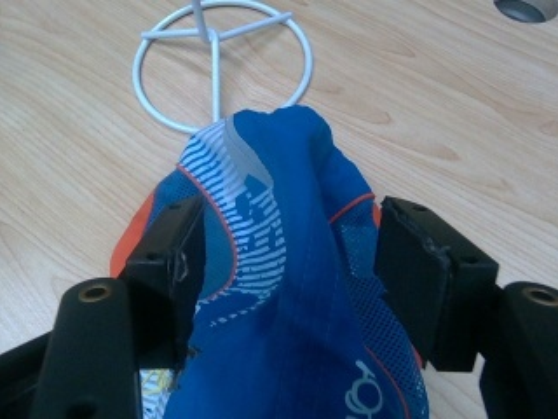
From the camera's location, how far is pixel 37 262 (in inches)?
8.95

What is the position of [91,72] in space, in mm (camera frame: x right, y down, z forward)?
(-149, -109, 290)

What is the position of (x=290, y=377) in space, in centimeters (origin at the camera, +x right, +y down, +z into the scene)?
(0.3, 4.8, 10.9)

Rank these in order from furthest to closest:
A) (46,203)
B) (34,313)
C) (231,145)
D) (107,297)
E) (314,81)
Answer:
1. (314,81)
2. (46,203)
3. (34,313)
4. (231,145)
5. (107,297)

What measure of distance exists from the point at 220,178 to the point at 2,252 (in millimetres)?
156

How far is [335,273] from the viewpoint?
124mm

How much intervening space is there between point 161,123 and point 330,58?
5.41 inches

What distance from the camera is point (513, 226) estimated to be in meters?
0.240

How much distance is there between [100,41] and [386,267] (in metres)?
0.311

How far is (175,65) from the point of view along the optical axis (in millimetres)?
291

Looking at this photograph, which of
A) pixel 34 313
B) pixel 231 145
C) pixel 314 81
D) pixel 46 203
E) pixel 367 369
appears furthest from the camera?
pixel 314 81

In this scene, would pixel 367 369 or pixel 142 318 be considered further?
pixel 367 369

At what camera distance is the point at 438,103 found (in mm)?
276

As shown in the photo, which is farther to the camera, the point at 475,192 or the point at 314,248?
the point at 475,192

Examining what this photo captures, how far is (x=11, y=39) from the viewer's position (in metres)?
0.305

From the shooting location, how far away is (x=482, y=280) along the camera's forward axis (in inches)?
2.85

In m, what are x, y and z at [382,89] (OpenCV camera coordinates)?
(0.075, -0.087, 0.281)

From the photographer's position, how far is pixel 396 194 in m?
0.248

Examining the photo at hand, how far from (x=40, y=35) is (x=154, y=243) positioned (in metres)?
0.328

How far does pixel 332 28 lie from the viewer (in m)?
0.306

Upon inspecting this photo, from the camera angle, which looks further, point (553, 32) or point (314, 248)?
point (553, 32)

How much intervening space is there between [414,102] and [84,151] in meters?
0.238

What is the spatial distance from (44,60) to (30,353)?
0.312 metres
